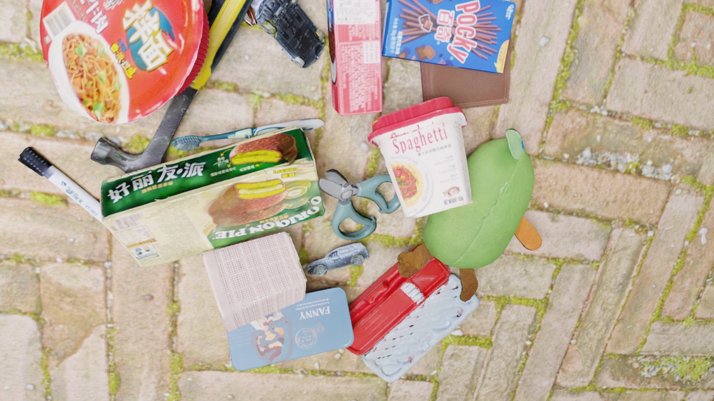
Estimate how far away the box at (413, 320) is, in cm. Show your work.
Endpoints: (352, 352), (448, 267)
True size ≈ 19.8 cm
Apparent size = √((448 − 352)² + (352 − 267)²) = 128 px
Focal length ≈ 510 px
Distance from the camera = focal length × true size / apparent size = 510 × 19.8 / 128 = 78.9 cm
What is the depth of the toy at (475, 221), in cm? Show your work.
Endpoints: (514, 129), (409, 276)
True size ≈ 25.4 cm
Apparent size = √((514 − 409)² + (276 − 129)²) = 181 px
Distance from the camera = focal length × true size / apparent size = 510 × 25.4 / 181 = 71.6 cm
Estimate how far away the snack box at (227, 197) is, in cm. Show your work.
Endpoints: (106, 227), (316, 166)
True size ≈ 26.2 cm
Apparent size = √((316 − 106)² + (227 − 166)²) = 219 px
Distance from the camera = focal length × true size / apparent size = 510 × 26.2 / 219 = 61.0 cm
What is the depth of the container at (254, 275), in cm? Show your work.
Endpoints: (213, 292), (300, 263)
True size ≈ 11.9 cm
Apparent size = √((300 − 213)² + (292 − 263)²) = 92 px
Distance from the camera = focal length × true size / apparent size = 510 × 11.9 / 92 = 66.0 cm
